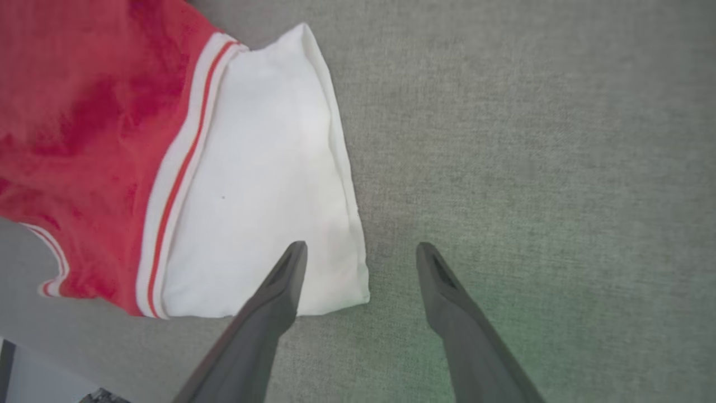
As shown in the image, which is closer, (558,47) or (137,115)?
(558,47)

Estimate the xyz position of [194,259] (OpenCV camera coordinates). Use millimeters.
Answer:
(-86, 31, 146)

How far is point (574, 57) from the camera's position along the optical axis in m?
0.12

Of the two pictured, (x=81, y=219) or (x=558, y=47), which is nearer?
(x=558, y=47)

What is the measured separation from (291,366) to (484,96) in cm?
15.8

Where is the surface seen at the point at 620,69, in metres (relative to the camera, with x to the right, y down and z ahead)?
(0.112, -0.056, 0.113)

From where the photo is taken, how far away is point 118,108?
0.518 ft

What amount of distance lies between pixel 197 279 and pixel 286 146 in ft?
0.28

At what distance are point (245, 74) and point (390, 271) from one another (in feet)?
0.41

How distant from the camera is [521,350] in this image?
11.2cm

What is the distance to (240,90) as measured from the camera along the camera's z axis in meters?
0.15

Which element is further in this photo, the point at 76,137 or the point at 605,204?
the point at 76,137

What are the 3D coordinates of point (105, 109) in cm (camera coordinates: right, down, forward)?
(-14.9, -5.4, 15.9)

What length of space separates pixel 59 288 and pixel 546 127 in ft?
0.94

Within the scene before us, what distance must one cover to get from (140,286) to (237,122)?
0.10m

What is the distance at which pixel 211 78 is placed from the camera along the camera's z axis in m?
0.15

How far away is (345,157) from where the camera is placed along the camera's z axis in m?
0.14

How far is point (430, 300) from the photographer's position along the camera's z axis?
0.278ft

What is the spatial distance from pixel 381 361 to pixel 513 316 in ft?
0.20

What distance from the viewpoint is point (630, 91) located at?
4.37 inches

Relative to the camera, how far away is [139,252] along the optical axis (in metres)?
0.15
